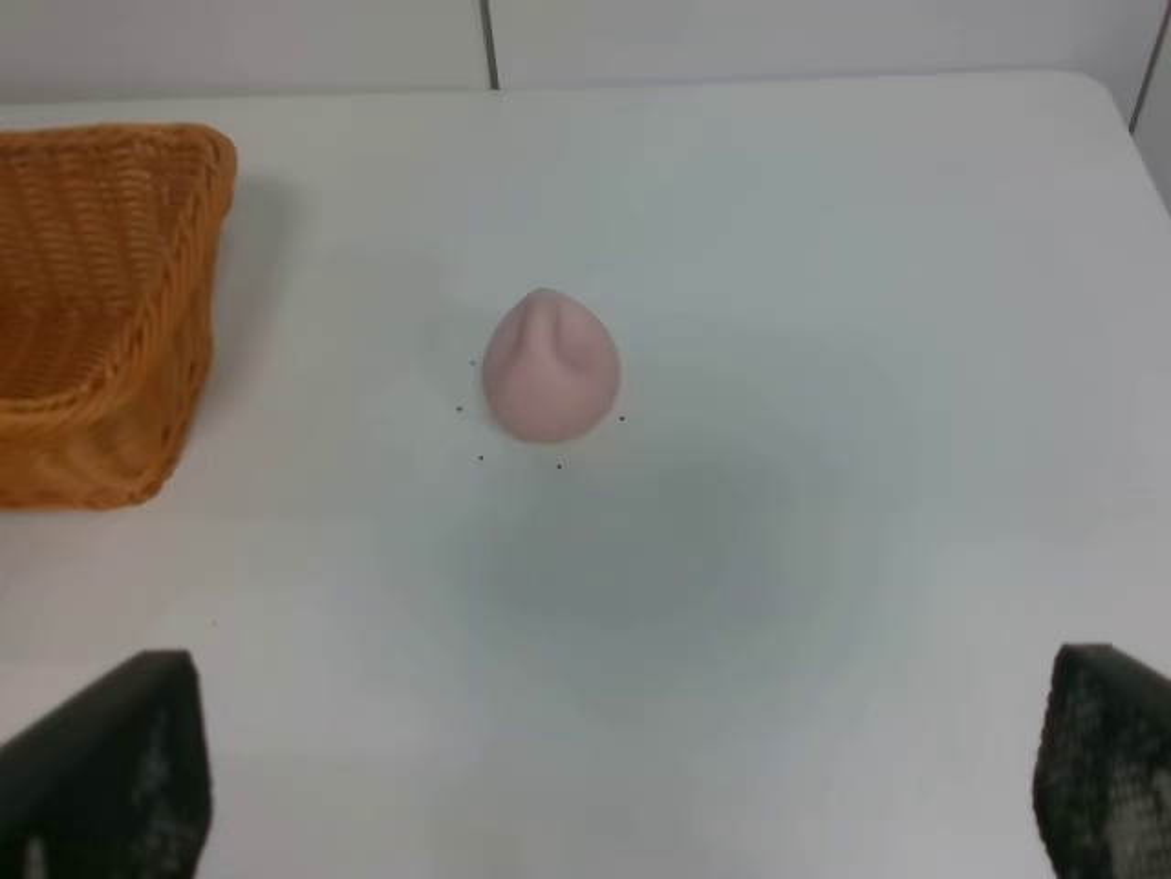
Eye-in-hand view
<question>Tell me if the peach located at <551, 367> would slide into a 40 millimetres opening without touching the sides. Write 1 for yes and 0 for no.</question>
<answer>0</answer>
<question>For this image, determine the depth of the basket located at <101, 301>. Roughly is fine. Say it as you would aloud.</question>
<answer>Five hundred seventy-three millimetres.</answer>
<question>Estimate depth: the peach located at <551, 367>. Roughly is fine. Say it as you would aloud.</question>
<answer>Four hundred eighty-two millimetres.</answer>
